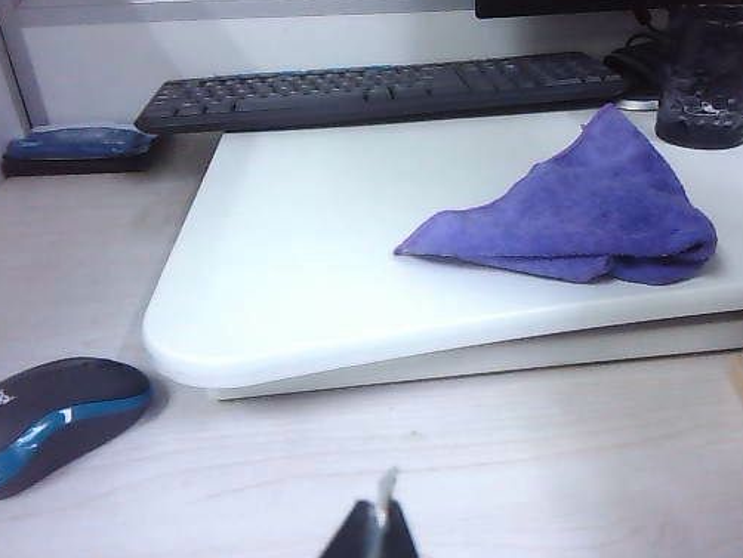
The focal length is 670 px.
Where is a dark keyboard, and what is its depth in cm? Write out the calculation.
Location: (376, 93)
Endpoints: (144, 109), (620, 77)
Apparent span = √((620 − 144)² + (109 − 77)²) = 477 px
Physical span ≈ 43.7 cm
Distance from the camera = focal length × physical span ÷ apparent span = 670 × 43.7 ÷ 477 = 61.4 cm
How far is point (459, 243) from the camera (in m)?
0.376
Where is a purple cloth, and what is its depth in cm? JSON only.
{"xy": [600, 209], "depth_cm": 37.7}
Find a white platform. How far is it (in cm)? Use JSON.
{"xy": [283, 290], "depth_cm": 37.2}
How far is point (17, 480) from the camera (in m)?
0.311
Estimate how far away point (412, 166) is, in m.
0.526
